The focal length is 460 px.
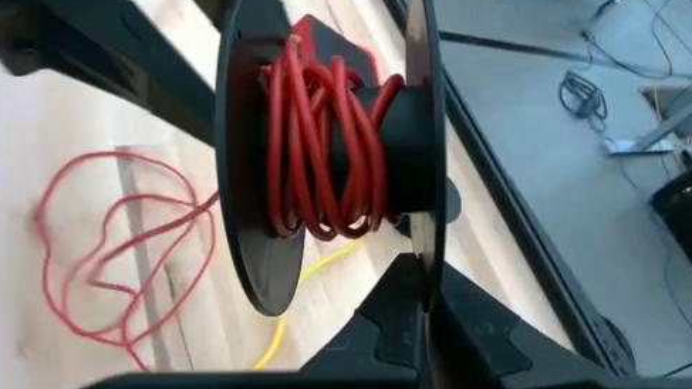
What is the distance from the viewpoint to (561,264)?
0.473 m

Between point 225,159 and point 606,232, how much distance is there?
7.153 feet

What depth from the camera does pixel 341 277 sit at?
374 millimetres

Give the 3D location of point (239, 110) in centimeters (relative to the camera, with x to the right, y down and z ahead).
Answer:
(-2.1, -1.7, 9.3)

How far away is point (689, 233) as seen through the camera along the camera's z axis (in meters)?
2.075

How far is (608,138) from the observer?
239.6 centimetres

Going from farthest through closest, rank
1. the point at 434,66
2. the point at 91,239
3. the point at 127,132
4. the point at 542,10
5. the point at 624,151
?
the point at 542,10
the point at 624,151
the point at 127,132
the point at 91,239
the point at 434,66

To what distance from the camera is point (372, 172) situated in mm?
97

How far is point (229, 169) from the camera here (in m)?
0.087

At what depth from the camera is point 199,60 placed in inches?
17.30

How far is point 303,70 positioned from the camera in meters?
0.103

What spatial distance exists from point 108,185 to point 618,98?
10.168ft

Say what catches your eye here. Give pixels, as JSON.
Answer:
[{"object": "red-orange cord", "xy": [328, 152]}]

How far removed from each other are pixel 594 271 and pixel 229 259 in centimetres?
178.5

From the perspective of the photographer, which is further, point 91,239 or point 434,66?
point 91,239

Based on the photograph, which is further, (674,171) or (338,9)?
(674,171)

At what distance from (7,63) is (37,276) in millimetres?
197

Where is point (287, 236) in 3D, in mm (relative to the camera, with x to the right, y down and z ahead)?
(-13, 10, 109)
